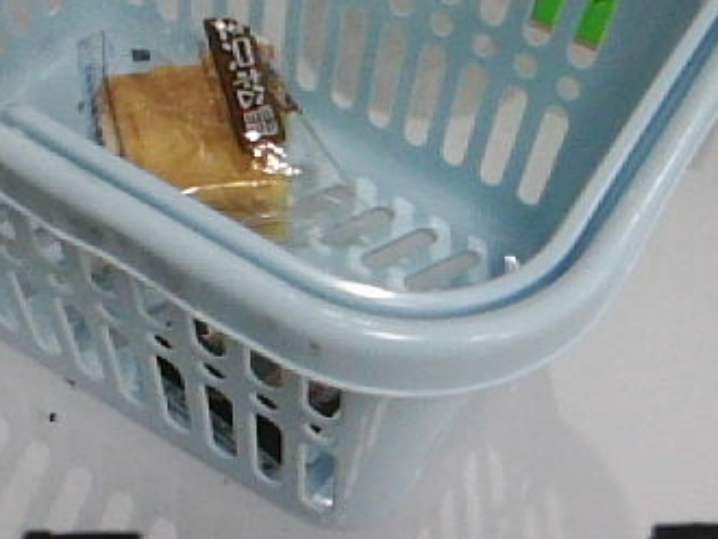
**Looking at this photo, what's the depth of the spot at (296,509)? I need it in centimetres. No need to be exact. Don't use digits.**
thirty-nine centimetres

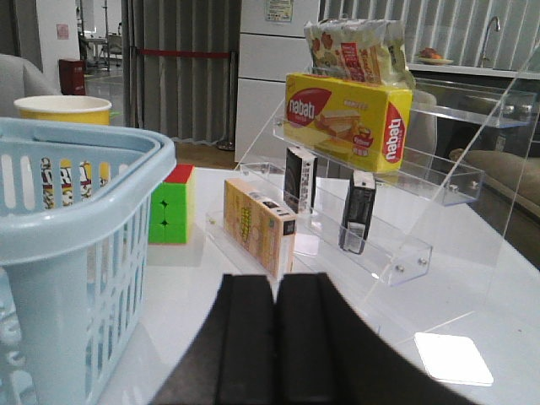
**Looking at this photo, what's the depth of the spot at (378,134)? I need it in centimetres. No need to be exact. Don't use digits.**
forty-five centimetres

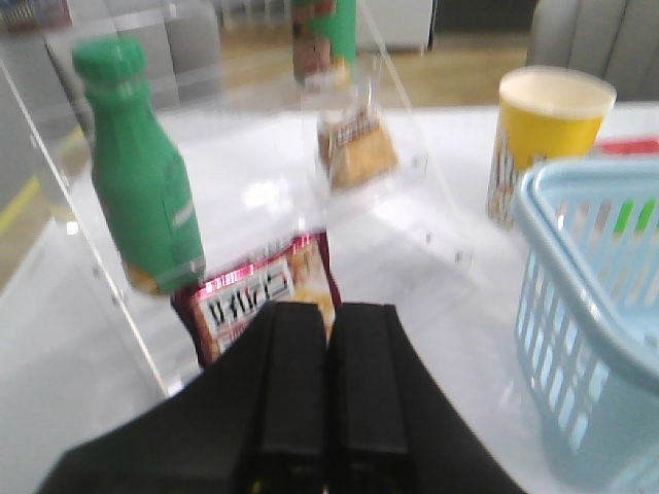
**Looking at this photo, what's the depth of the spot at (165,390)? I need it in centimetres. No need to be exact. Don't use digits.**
thirty-nine centimetres

